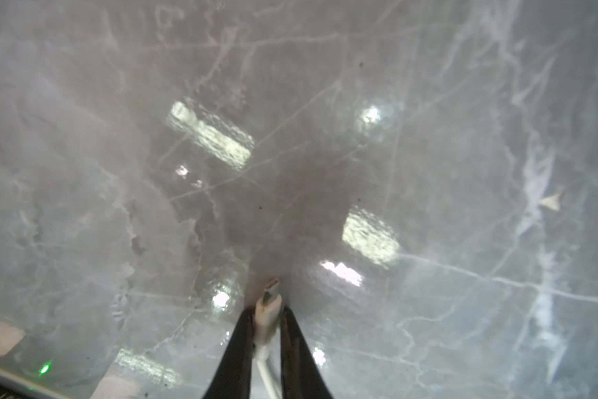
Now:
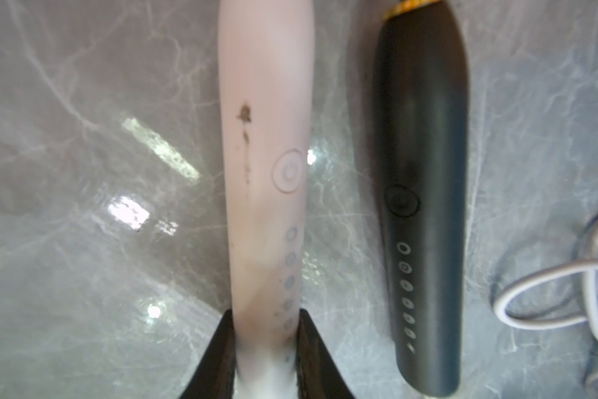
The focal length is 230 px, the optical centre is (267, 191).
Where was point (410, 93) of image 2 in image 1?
moved
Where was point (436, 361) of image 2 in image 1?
out of view
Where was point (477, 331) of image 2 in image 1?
out of view
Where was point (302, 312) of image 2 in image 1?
on the gripper
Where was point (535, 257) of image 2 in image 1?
out of view
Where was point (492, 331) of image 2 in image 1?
out of view
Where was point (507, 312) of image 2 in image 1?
out of view
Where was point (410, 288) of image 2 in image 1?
moved
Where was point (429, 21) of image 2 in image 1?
moved
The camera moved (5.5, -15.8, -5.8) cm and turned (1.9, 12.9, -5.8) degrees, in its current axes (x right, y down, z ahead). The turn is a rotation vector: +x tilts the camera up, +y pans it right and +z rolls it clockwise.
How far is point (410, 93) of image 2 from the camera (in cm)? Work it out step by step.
Match in image 1: it moved, so can't triangulate
Depth by eye ≈ 6.1 cm
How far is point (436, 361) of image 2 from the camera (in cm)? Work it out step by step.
Match in image 1: out of view, so can't triangulate
Depth by eye ≈ 8.9 cm
